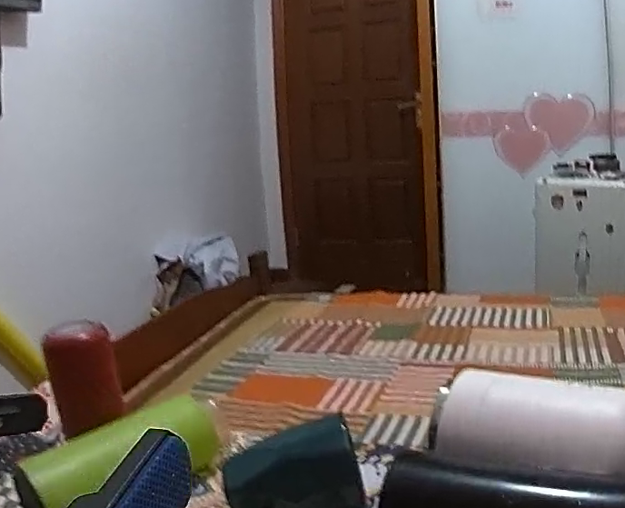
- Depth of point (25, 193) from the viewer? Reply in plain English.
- The distance between the camera and point (25, 193) comes out to 1.52 m.
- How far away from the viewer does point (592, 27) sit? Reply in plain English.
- Along the camera's viewing axis, point (592, 27) is 1.89 m out.
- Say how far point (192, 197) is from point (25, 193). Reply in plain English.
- In the real scene, point (192, 197) and point (25, 193) are separated by 0.99 m, point to point.
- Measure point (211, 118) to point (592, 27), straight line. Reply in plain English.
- The Euclidean distance from point (211, 118) to point (592, 27) measures 1.73 m.
